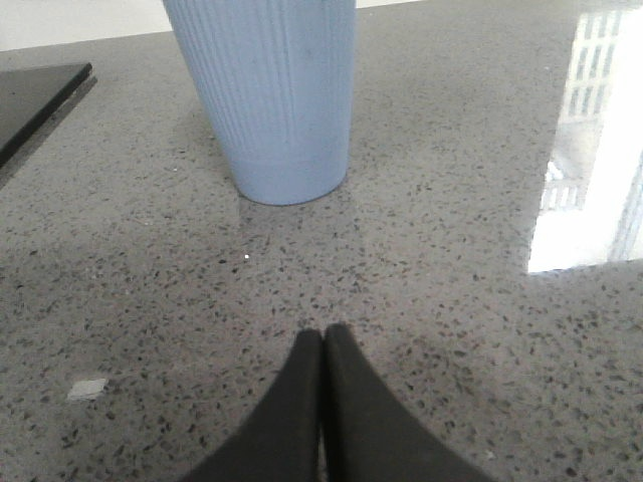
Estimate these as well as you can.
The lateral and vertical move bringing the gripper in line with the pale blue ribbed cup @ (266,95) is 0.022 m to the left and 0.053 m up.
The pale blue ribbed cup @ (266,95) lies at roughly 0.189 m from the camera.
